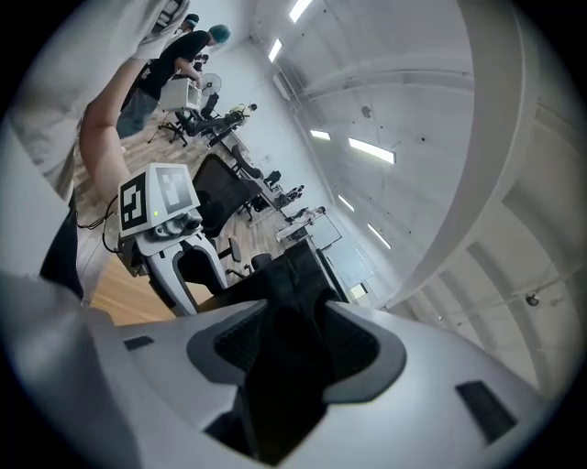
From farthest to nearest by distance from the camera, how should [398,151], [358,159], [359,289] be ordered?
[359,289], [358,159], [398,151]

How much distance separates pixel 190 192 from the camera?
0.530 ft

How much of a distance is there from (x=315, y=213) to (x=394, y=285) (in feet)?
13.829

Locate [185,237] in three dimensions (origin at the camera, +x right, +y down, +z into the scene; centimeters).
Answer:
(-15.7, 0.5, 16.7)

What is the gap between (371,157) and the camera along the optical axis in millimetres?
3575

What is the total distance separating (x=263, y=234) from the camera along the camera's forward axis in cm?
379.4

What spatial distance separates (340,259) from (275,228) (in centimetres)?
290.1

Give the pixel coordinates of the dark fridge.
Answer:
(293,275)

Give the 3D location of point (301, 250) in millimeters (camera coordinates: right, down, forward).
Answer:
(5, 15, 125)

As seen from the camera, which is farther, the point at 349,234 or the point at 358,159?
the point at 349,234

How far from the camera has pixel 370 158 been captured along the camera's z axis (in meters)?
3.662

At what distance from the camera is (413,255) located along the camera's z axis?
4112 mm

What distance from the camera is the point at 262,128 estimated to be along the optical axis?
183.76 inches

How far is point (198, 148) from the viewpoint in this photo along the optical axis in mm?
2881

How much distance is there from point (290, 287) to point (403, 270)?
22.975ft

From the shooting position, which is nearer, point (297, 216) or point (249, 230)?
point (249, 230)

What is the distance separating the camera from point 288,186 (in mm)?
6654

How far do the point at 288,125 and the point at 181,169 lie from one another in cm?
650.8
